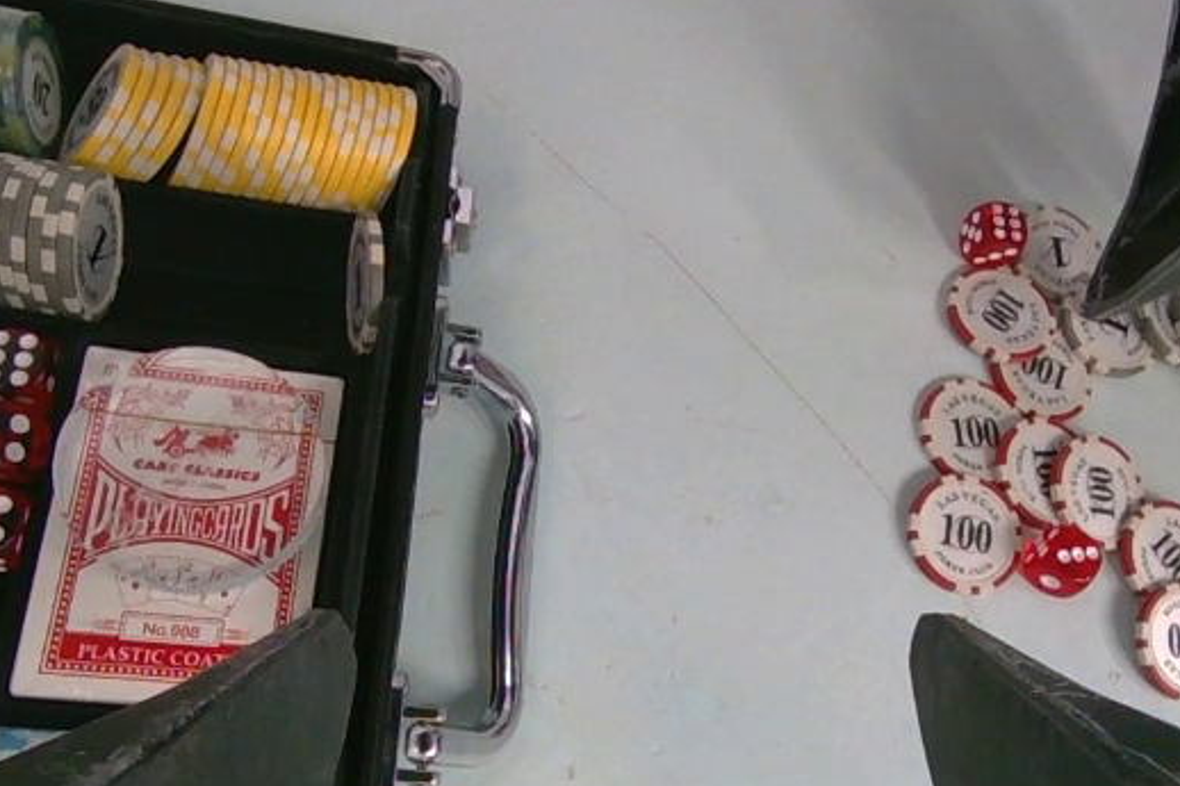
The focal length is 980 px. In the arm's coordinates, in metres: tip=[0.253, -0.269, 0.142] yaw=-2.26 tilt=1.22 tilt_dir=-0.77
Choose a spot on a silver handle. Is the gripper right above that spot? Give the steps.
Silver handle: pixel (452, 737)
Where the gripper would land: (523, 738)
Error right in the image ≈ -0.021 m
Error up in the image ≈ -0.002 m
Image right, in the arm's axes = (cos(yaw), sin(yaw)) = (cos(-2.26), sin(-2.26)) = (-0.636, -0.772)
Image up, in the arm's axes = (-sin(yaw), cos(yaw)) = (0.772, -0.636)
Move = error right × image right + error up × image up = -0.021 × (-0.636, -0.772) + (-0.002) × (0.772, -0.636) = (0.012, 0.017) m
Goal = tip + move = (0.253, -0.269) + (0.012, 0.017) = (0.265, -0.252) m
Distance to move = √(0.012² + 0.017²) = 0.021 m
Lined up (within 0.02 m)? 0.021 ≥ 0.02, so no
